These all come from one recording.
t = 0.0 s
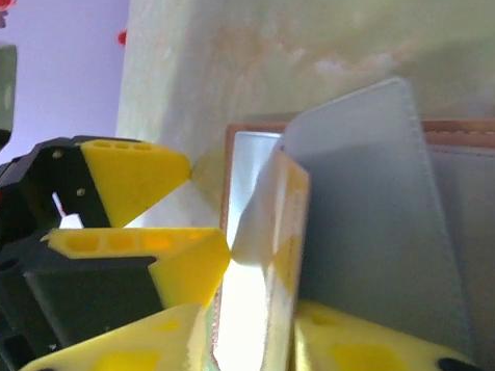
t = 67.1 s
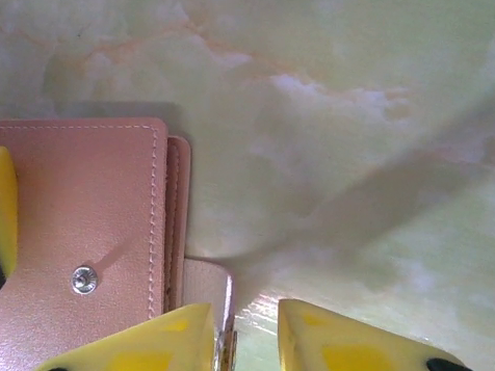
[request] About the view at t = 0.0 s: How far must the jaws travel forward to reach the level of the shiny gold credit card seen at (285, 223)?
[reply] ~1.2 centimeters
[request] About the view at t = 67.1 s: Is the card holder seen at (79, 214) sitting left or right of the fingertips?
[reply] left
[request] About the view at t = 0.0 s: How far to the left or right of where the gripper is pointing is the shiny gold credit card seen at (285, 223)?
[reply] 0.9 centimeters to the right
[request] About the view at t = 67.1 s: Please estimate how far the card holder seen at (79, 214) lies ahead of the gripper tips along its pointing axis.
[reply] ~5.0 centimeters
